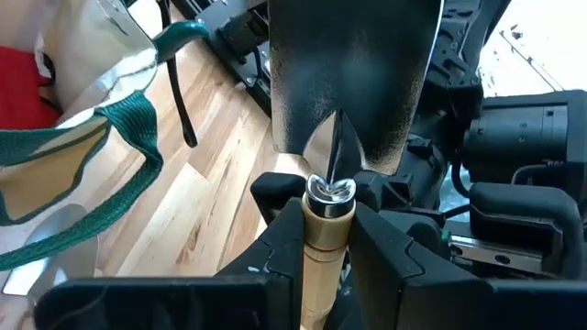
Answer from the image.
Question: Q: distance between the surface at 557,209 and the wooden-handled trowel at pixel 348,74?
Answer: 11.8 cm

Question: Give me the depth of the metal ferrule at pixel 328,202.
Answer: 8.8 cm

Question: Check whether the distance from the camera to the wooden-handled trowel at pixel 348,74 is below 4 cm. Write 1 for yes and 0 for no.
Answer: 0

